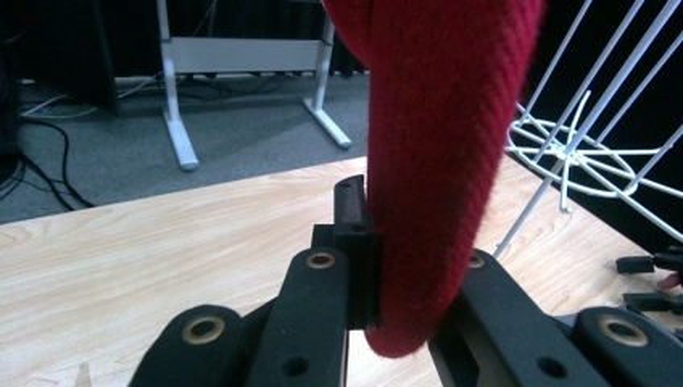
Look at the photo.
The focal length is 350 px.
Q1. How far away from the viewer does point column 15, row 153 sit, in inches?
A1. 49.9 inches

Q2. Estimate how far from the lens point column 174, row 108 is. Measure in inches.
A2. 61.2 inches

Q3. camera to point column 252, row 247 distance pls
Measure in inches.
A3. 15.8 inches

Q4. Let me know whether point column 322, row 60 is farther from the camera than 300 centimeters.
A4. no

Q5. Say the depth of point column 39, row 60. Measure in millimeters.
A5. 1402 millimeters

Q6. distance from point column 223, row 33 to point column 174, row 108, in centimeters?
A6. 52.5 centimeters

